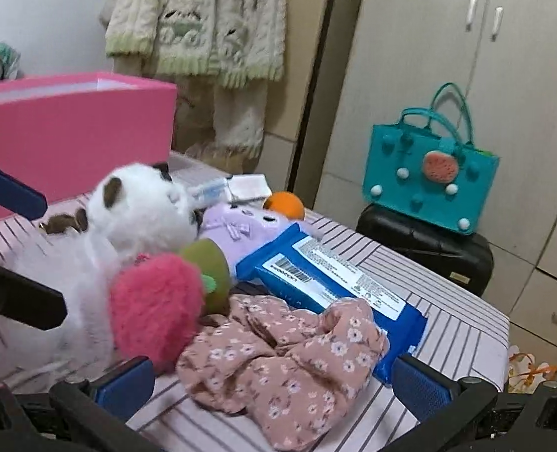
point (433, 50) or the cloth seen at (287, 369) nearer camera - the cloth seen at (287, 369)
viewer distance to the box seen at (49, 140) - 11.6 in
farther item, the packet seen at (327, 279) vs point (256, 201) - point (256, 201)
